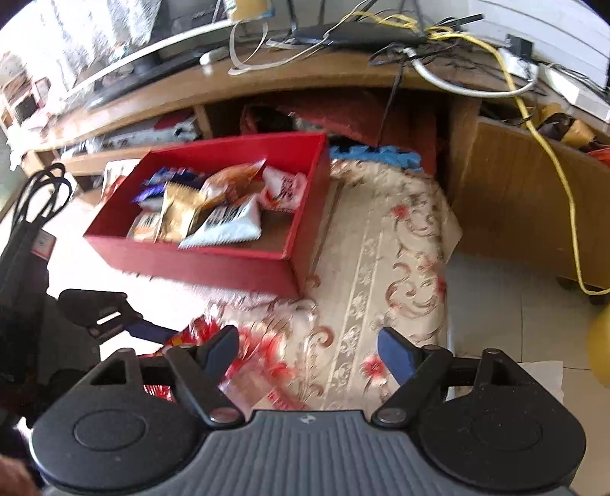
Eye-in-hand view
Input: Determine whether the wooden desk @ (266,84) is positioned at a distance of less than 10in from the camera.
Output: nope
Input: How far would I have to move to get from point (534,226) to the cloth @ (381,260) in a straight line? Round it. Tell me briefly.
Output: It comes to 10in.
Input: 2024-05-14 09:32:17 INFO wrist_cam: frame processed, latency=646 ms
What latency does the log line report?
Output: The log line reports a latency of 646 ms.
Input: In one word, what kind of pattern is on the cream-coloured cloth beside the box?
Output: Floral
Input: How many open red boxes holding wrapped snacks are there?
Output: There is one open red box holding wrapped snacks.
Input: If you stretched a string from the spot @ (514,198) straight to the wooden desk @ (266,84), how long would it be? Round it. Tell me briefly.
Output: Straight line: 14in.
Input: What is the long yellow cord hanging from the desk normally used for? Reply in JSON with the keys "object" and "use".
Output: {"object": "yellow cable", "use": "connecting electronic devices"}
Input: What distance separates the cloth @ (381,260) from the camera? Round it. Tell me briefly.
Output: It's about 11in away.
